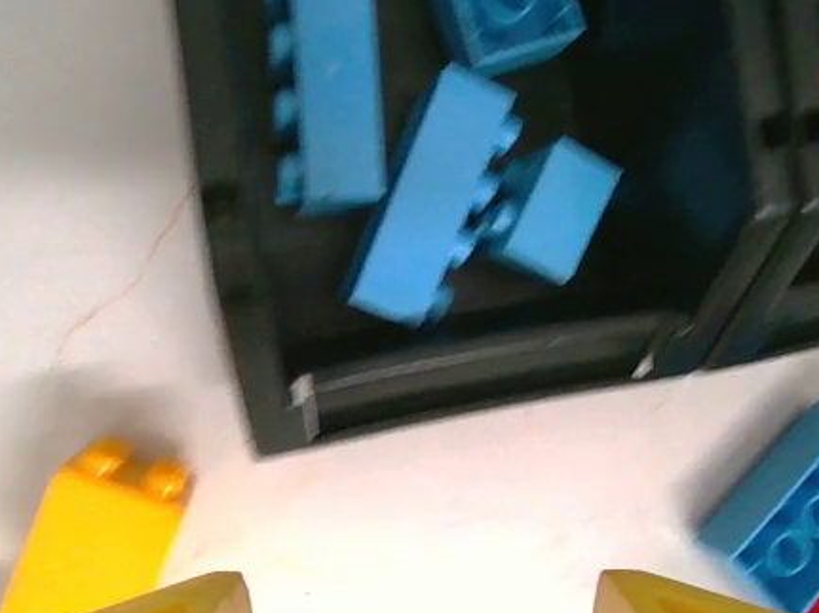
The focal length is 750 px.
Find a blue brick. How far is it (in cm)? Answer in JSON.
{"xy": [808, 505], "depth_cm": 22.4}
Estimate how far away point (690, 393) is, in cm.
23.9
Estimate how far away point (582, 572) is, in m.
0.233
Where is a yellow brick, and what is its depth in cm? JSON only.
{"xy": [95, 534], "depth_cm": 17.3}
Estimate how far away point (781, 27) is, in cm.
15.3
